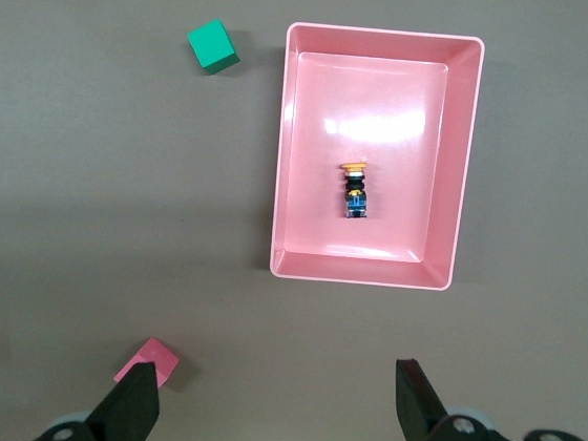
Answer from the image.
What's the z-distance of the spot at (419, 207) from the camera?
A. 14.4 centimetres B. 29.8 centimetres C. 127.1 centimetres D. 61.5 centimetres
D.
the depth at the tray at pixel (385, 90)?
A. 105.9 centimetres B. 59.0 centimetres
B.
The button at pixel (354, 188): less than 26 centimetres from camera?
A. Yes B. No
B.
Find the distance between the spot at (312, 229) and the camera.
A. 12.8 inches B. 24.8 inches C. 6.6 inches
B.
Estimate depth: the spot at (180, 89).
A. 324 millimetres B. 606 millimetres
B.
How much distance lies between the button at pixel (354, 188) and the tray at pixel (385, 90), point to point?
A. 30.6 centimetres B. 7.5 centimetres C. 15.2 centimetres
C.
